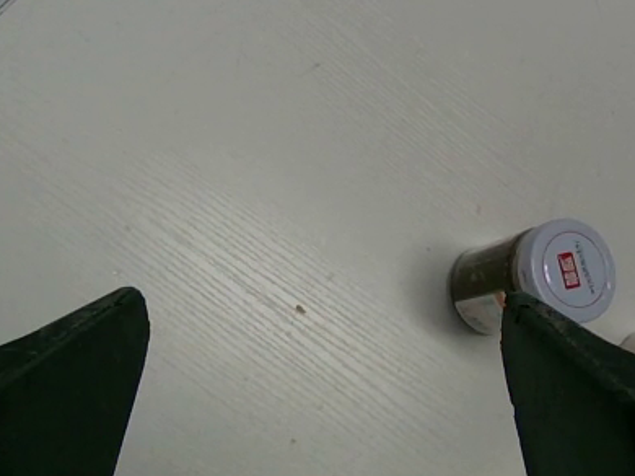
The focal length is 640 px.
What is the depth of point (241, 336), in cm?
38.8
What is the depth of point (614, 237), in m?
0.503
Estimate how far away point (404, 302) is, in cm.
42.9
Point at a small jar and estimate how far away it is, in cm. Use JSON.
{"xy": [557, 260], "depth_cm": 36.3}
